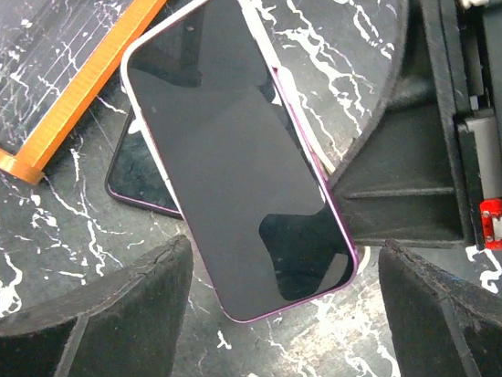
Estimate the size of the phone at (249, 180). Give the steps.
Real size ≈ 14.8 cm
Opposite edges: (176, 13), (303, 301)
Size in the image = √((303 − 176)² + (301 − 13)²) = 315 px
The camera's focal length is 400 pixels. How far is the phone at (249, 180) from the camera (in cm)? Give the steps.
Distance = focal length × real size / size in the image = 400 × 14.8 / 315 = 18.8 cm
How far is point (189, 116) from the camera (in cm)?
19.1
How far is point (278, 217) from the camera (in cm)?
17.9
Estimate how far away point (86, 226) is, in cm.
30.7
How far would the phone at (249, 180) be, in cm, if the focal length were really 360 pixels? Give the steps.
Distance = focal length × real size / size in the image = 360 × 14.8 / 315 = 16.9 cm
